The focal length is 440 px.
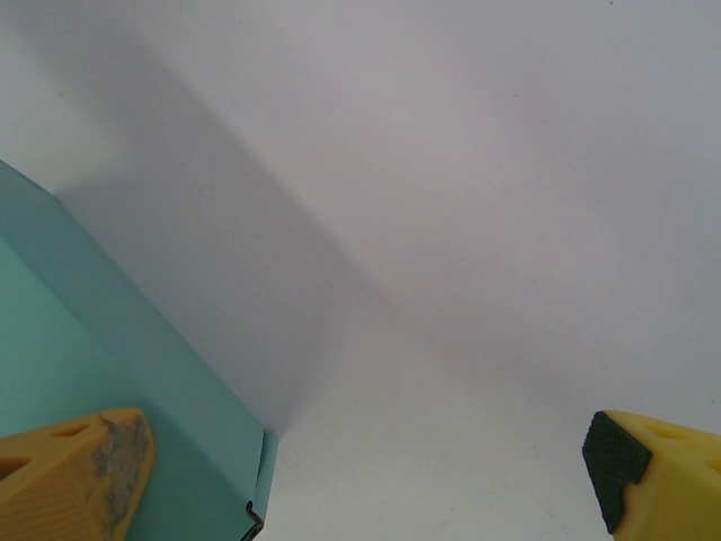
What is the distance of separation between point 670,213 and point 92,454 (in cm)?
28.7

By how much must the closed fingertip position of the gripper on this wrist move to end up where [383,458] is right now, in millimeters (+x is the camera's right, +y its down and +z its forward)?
(9, 51, 108)

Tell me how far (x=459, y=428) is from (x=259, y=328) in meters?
0.106

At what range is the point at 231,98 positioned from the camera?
220mm

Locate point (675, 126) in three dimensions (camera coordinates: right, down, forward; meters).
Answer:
(0.185, -0.085, 0.257)

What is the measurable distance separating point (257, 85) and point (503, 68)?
0.136m

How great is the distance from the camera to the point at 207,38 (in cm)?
22.4

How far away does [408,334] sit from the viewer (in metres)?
0.213

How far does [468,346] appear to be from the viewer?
217 mm

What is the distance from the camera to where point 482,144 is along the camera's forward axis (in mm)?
237

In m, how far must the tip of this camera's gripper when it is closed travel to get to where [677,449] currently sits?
0.056

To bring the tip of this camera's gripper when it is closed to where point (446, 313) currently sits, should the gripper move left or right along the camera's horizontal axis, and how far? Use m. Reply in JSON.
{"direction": "right", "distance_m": 0.040}

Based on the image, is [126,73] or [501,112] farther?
[501,112]

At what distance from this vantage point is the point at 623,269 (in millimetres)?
236

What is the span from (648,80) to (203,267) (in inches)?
10.82

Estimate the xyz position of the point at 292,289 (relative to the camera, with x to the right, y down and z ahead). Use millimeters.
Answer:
(-33, 9, 209)

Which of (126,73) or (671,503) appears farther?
(126,73)

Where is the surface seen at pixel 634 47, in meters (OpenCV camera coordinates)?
(0.164, -0.134, 0.263)

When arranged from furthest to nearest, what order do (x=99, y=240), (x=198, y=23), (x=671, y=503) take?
(x=198, y=23) > (x=99, y=240) > (x=671, y=503)

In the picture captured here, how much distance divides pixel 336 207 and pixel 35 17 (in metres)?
0.173

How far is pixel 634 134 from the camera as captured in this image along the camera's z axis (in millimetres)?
252

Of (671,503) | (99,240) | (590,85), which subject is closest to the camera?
(671,503)

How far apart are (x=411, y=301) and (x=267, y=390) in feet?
0.261

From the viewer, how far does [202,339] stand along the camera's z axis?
0.199 m

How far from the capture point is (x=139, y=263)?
0.201 m

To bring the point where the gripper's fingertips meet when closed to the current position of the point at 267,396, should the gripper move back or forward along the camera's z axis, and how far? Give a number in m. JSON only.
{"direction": "forward", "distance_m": 0.106}

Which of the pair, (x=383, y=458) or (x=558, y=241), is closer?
(x=383, y=458)
